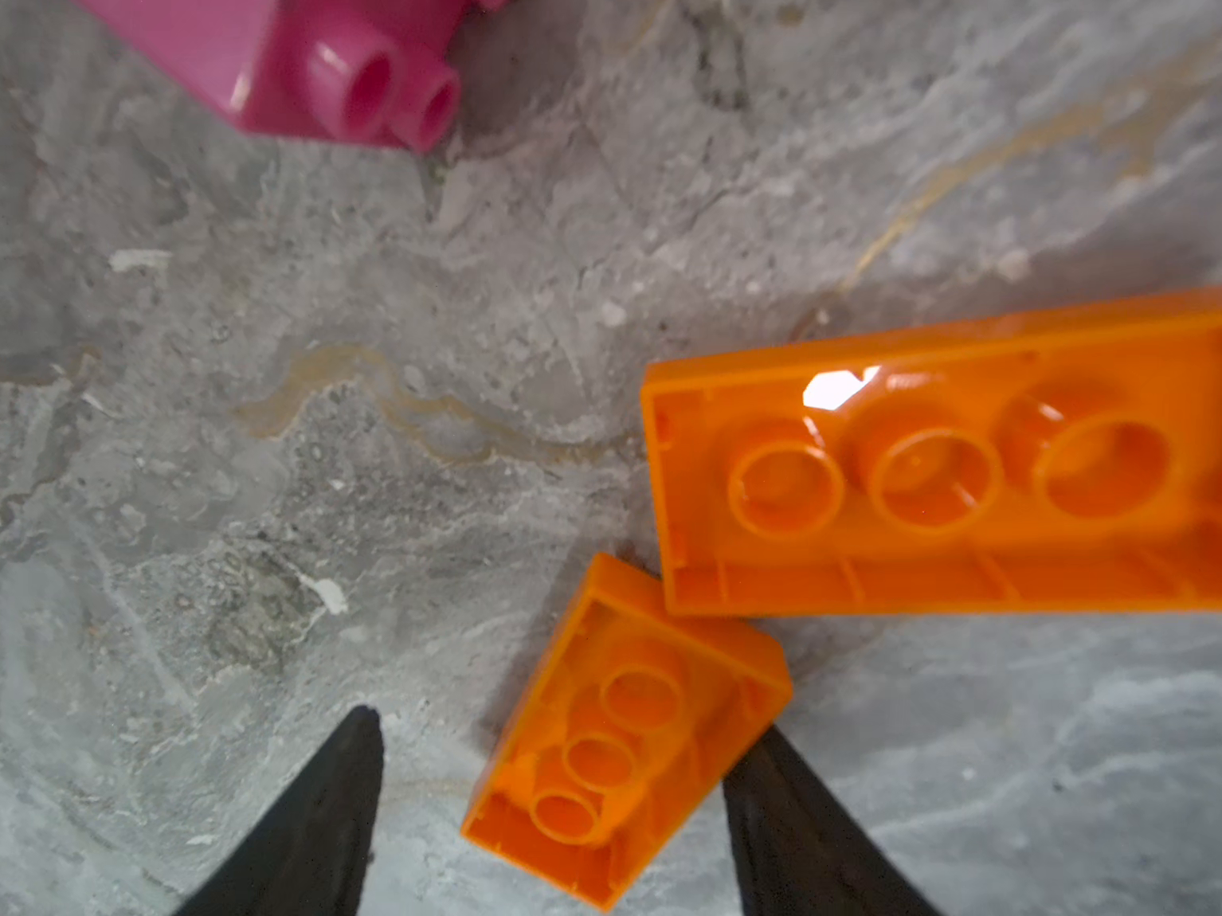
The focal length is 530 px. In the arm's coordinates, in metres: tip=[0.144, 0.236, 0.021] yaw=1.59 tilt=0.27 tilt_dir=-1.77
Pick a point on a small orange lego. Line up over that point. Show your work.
Small orange lego: at (625, 737)
Spot straight below the gripper: (536, 733)
Error right in the image: about 0.015 m
Error up in the image: about 0.008 m
Image right, in the arm's axes = (cos(yaw), sin(yaw)) = (cos(1.59), sin(1.59)) = (-0.019, 1.000)
Image up, in the arm's axes = (-sin(yaw), cos(yaw)) = (-1.000, -0.019)
Move = error right * image right + error up * image up = 0.015 * (-0.019, 1.000) + 0.008 * (-1.000, -0.019) = (-0.008, 0.015) m
New position = tip + move = (0.144, 0.236) + (-0.008, 0.015) = (0.136, 0.251) m
Distance to move = sqrt((-0.008)^2 + 0.015^2) = 0.017 m
Lined up already (within 0.02 m)? 0.017 < 0.02, so yes
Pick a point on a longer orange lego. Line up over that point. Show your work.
Longer orange lego: at (974, 472)
Spot straight below the gripper: (536, 733)
Error right in the image: about 0.052 m
Error up in the image: about 0.055 m
Image right, in the arm's axes = (cos(yaw), sin(yaw)) = (cos(1.59), sin(1.59)) = (-0.019, 1.000)
Image up, in the arm's axes = (-sin(yaw), cos(yaw)) = (-1.000, -0.019)
Move = error right * image right + error up * image up = 0.052 * (-0.019, 1.000) + 0.055 * (-1.000, -0.019) = (-0.056, 0.051) m
New position = tip + move = (0.144, 0.236) + (-0.056, 0.051) = (0.088, 0.287) m
Distance to move = sqrt((-0.056)^2 + 0.051^2) = 0.076 m
Lined up already (within 0.02 m)? 0.076 >= 0.02, so no
